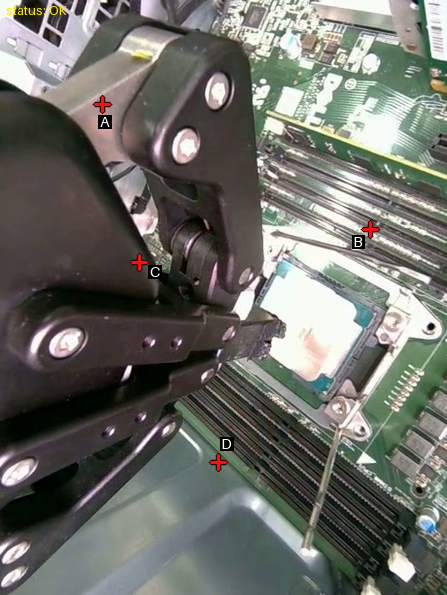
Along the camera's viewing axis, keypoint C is 79 mm out.
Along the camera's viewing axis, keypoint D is 212 mm out.
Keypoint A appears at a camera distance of 63 mm.
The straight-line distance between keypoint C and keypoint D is 166 mm.
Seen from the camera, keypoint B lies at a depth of 173 mm.
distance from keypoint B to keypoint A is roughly 140 mm
